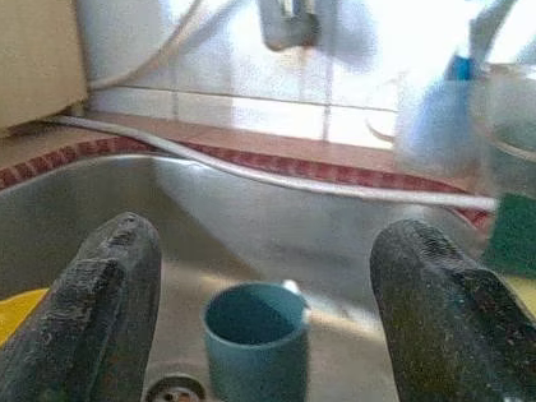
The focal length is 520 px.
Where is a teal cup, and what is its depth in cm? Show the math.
Location: (255, 352)
Endpoints: (208, 359), (308, 359)
Size in pixels = 308 − 208 = 100 px
Real size ≈ 7.1 cm
Depth = focal length × real size / size in pixels = 520 × 7.1 / 100 = 36.9 cm
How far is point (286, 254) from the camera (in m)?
0.486
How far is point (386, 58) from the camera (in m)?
0.465
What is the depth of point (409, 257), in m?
0.086
